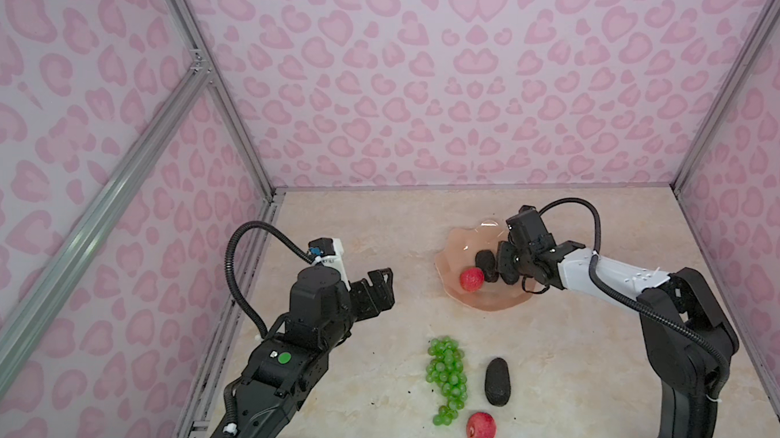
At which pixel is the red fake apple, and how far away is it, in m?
(481, 429), 0.777 m
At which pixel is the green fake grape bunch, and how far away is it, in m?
(446, 369), 0.850 m
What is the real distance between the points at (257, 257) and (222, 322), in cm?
17.9
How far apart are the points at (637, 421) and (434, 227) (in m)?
0.63
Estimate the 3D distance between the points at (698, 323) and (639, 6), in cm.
67.8
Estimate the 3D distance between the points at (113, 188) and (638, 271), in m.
0.81
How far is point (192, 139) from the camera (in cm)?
93.9
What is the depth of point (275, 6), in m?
0.89
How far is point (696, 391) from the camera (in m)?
0.53
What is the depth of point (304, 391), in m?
0.54
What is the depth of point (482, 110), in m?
1.08
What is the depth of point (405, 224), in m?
1.16
